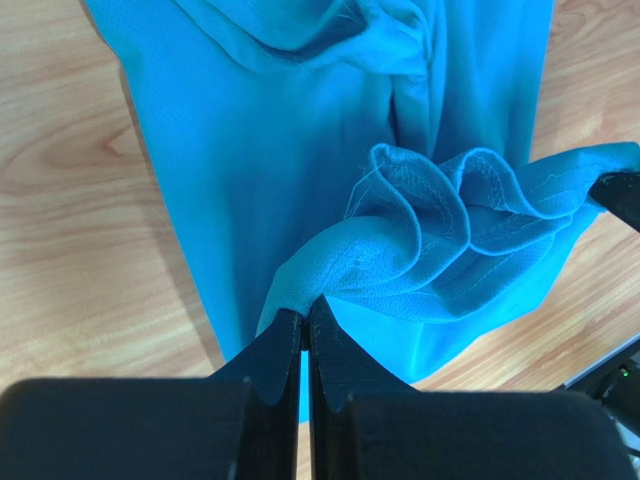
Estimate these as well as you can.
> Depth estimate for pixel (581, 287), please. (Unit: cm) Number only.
38.0
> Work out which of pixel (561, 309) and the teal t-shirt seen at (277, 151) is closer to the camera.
teal t-shirt seen at (277, 151)
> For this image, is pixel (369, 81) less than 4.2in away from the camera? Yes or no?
no
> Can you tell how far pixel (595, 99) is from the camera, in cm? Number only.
27.6
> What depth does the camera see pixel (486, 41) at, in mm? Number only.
207
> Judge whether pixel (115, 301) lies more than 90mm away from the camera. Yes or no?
yes
